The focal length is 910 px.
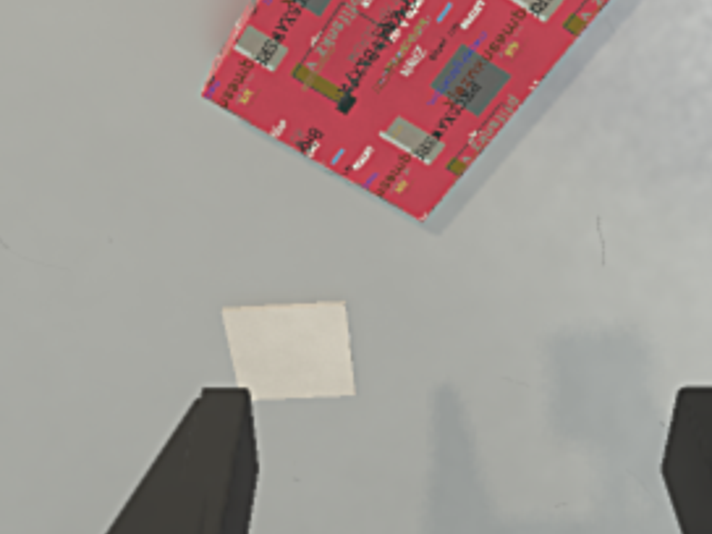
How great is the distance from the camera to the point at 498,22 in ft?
0.84

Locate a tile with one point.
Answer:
[291,349]

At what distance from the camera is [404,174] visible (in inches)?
11.34

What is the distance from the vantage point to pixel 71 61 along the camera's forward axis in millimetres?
298

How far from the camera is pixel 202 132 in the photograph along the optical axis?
0.31 meters

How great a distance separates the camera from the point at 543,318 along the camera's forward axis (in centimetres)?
35.7

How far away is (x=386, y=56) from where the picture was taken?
0.868 feet

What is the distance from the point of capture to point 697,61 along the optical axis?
11.48 inches

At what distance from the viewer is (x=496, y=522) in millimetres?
432
